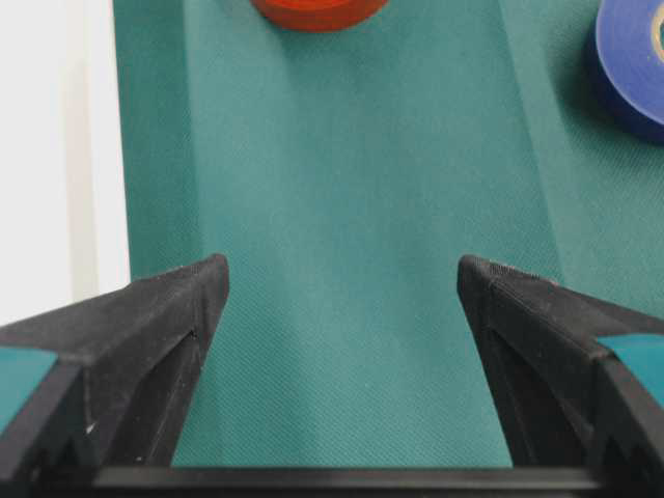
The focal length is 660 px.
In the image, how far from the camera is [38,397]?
3.48 inches

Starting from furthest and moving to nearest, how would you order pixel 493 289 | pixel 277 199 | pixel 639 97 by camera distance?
pixel 277 199 → pixel 639 97 → pixel 493 289

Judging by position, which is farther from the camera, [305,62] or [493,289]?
[305,62]

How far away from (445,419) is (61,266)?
157mm

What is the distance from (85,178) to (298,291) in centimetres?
9.8

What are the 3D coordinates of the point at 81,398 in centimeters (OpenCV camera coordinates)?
(-3.3, 2.1, 9.1)

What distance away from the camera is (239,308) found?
246 millimetres

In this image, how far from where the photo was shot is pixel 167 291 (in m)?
0.130

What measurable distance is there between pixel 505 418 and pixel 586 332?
3.7cm

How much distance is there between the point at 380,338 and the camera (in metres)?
0.237

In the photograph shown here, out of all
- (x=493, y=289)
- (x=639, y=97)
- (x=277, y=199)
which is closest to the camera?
(x=493, y=289)

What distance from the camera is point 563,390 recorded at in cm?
10.5

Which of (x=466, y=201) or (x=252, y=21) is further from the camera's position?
(x=252, y=21)

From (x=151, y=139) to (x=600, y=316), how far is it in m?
0.199

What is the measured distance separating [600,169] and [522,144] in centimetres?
2.9

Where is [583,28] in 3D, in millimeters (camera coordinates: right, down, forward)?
(100, -83, 250)

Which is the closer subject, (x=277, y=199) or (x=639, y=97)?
(x=639, y=97)

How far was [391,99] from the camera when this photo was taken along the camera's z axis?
25.5 centimetres

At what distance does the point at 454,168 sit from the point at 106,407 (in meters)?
0.177

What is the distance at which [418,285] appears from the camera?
0.239 meters

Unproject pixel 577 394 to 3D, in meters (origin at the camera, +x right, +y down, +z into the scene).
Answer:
(0.039, 0.023, 0.100)

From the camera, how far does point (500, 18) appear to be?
25.5cm

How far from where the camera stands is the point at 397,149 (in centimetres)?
25.0
